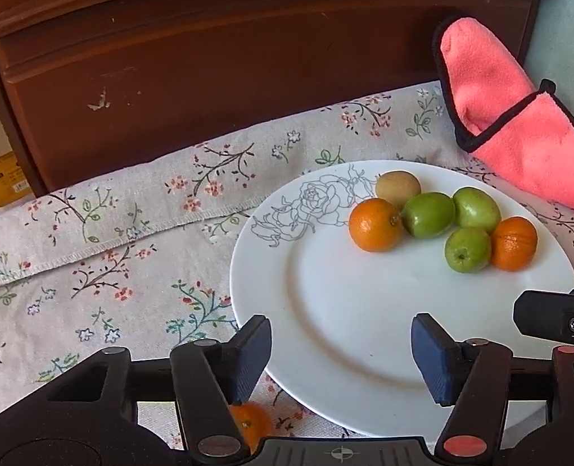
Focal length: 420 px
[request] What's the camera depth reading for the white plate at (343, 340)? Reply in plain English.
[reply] Seen from the camera, the white plate at (343, 340) lies at a depth of 8 inches.
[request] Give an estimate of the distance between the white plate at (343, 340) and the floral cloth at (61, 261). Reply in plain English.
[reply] Measured in 3D, the distance from the white plate at (343, 340) to the floral cloth at (61, 261) is 7 inches.
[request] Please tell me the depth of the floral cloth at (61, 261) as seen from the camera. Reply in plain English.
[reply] The distance between the lens and the floral cloth at (61, 261) is 10 inches.
